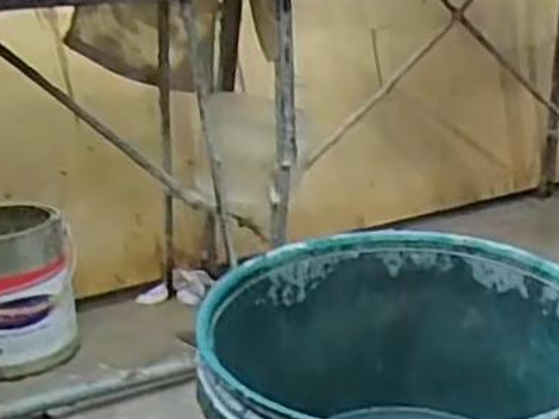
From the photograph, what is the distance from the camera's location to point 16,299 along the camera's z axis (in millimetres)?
1172

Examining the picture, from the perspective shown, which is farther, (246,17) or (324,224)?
(324,224)

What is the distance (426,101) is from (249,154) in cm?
47.7

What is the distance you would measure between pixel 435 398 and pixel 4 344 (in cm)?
65.0

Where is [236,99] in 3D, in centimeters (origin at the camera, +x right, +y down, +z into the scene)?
(-6.3, -16.3, 127.9)

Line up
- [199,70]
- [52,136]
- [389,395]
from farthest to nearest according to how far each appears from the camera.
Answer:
[52,136] > [199,70] > [389,395]

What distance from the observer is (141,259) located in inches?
56.48

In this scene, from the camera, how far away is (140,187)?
4.603ft

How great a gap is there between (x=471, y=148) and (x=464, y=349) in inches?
40.58

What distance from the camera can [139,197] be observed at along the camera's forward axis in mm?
1416

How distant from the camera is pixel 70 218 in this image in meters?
1.38

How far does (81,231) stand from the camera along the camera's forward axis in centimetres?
136.9

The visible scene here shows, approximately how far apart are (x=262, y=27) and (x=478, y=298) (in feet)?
1.87

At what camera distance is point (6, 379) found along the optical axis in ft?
3.94

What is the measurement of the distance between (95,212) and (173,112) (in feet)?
0.69

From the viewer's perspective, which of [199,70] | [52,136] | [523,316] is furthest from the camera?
[52,136]

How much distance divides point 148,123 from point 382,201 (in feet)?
1.87

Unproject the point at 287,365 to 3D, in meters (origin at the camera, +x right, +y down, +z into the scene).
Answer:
(0.007, 0.137, 0.752)

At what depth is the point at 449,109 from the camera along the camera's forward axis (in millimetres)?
1628

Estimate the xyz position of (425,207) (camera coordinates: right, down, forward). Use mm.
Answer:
(307, -4, 1783)

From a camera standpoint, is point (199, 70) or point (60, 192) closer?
point (199, 70)

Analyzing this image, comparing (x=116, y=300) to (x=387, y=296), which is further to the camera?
(x=116, y=300)

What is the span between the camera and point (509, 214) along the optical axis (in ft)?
5.83
